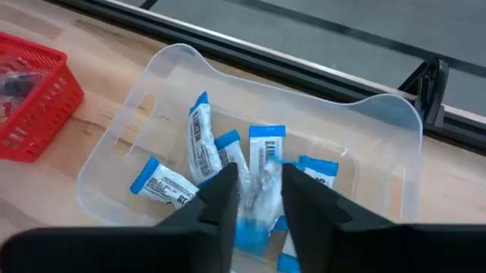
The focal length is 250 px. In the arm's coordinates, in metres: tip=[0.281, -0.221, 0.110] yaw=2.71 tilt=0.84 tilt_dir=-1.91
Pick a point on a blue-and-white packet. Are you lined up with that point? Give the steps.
Blue-and-white packet: at (260, 200)
Where the gripper would land if lowered vertically: (267, 213)
Error right in the image ~ -0.005 m
Error up in the image ~ 0.011 m
Image right, in the arm's axes = (cos(yaw), sin(yaw)) = (cos(2.71), sin(2.71)) = (-0.908, 0.418)
Image up, in the arm's axes = (-sin(yaw), cos(yaw)) = (-0.418, -0.908)
Move = error right * image right + error up * image up = -0.005 * (-0.908, 0.418) + 0.011 * (-0.418, -0.908) = (0.000, -0.012) m
New position = tip + move = (0.281, -0.221) + (0.000, -0.012) = (0.281, -0.233) m
Length of the move = sqrt(0.000**2 + (-0.012)**2) = 0.012 m
Lined up (within 0.02 m)? 0.012 < 0.02, so yes
